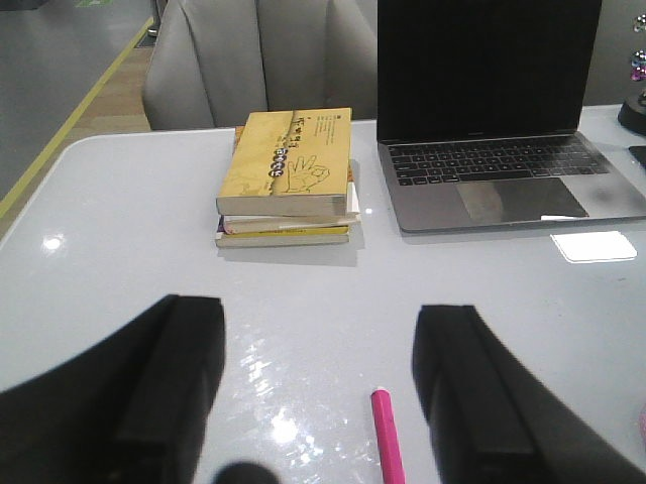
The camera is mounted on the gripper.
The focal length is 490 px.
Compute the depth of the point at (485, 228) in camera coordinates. 57.8 centimeters
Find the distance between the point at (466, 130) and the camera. 73.1 centimeters
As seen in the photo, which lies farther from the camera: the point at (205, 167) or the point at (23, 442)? the point at (205, 167)
